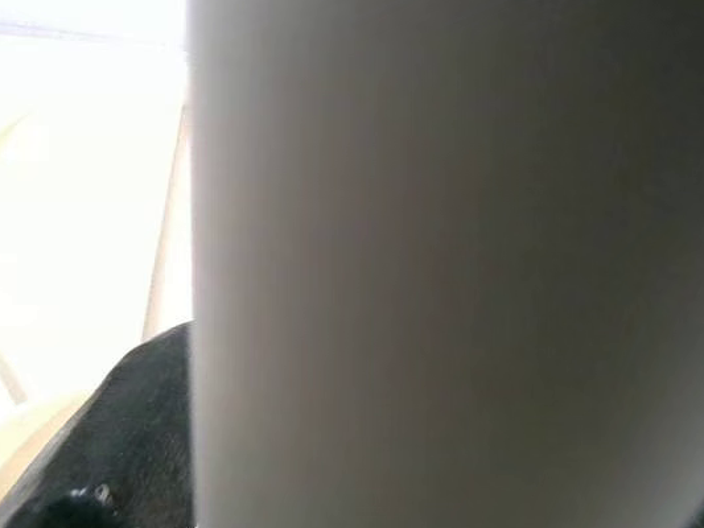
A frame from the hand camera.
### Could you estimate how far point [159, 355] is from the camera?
Looking through the camera, point [159, 355] is about 0.066 metres away.

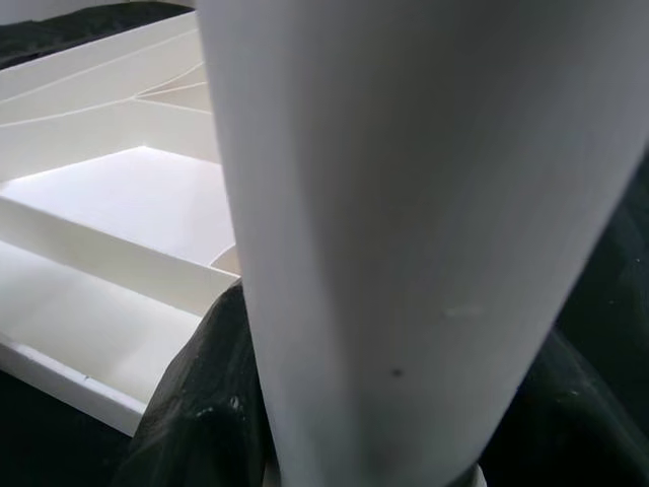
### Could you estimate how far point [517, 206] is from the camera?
Looking through the camera, point [517, 206] is about 0.050 metres away.

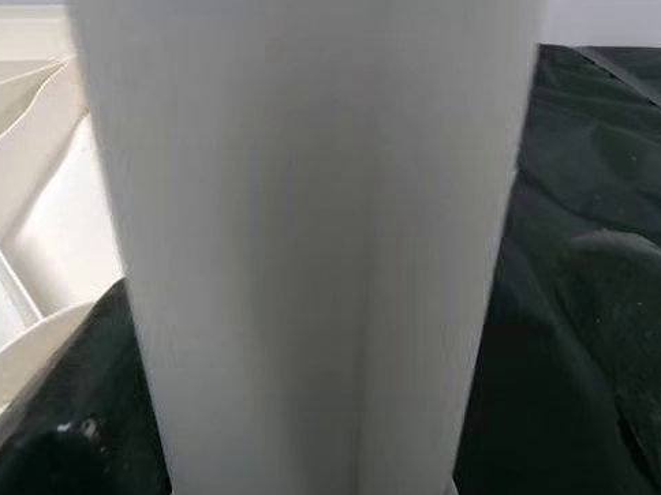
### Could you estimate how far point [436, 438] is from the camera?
Looking through the camera, point [436, 438] is about 0.068 metres away.

